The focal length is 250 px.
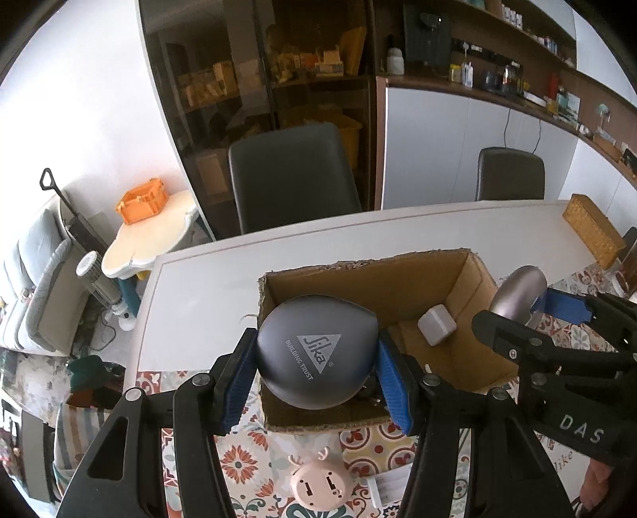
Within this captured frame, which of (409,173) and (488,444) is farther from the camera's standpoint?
(409,173)

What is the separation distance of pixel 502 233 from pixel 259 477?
671 mm

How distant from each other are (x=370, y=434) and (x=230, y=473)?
194mm

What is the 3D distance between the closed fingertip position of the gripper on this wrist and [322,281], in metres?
0.12

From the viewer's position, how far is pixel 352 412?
27.1cm

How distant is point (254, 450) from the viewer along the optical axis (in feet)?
0.82

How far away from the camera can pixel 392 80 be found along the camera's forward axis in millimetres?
644

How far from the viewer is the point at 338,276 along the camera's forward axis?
242 millimetres

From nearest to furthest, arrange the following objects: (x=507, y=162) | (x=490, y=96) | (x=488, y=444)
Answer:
(x=488, y=444) < (x=507, y=162) < (x=490, y=96)

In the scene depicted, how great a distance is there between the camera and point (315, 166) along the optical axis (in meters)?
0.74

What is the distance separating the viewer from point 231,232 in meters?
1.25

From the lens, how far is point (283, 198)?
76.7 centimetres

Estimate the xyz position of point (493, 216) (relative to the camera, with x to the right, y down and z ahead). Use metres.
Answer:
(0.458, -0.140, 0.497)

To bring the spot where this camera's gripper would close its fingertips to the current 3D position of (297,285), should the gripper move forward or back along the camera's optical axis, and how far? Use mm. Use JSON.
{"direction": "forward", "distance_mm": 114}

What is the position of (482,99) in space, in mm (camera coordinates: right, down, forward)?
(714, -734, 665)

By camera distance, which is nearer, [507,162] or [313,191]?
[507,162]

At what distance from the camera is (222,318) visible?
1.280ft

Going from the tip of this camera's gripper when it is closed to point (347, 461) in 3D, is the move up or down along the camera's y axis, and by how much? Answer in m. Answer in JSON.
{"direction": "down", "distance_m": 0.201}

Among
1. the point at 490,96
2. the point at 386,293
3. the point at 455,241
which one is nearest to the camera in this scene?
the point at 386,293

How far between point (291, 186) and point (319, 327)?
0.72m

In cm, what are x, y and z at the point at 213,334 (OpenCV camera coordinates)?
(-16.9, 10.6, 37.2)

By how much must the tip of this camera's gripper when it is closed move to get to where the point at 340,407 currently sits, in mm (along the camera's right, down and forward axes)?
(31, 139, 147)

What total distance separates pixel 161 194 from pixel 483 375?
1543mm

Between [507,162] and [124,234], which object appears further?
[124,234]

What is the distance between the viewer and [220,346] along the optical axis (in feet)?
1.17

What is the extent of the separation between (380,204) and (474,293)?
0.92 m

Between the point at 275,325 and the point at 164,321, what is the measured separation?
40.6cm
